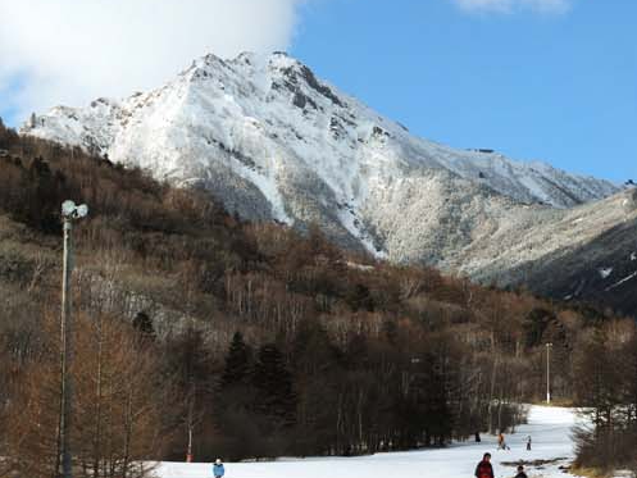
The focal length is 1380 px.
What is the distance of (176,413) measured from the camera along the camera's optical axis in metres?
79.0

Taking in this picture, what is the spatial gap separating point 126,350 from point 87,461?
8.80 metres

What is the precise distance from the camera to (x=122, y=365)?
5295 centimetres

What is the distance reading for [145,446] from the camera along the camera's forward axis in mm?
51838

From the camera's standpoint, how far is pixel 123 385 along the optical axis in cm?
5163

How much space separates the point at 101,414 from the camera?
163 ft

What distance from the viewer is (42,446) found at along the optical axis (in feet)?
167

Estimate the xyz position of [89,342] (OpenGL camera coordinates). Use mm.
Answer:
(-8551, -3932, -54836)

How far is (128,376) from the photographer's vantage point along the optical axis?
174ft

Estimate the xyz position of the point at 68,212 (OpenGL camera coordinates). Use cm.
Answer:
(-559, 63, -3286)

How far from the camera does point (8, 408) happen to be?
61120mm

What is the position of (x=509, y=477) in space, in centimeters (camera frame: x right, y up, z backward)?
(998, -1251, -7185)

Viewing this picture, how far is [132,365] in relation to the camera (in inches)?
2191
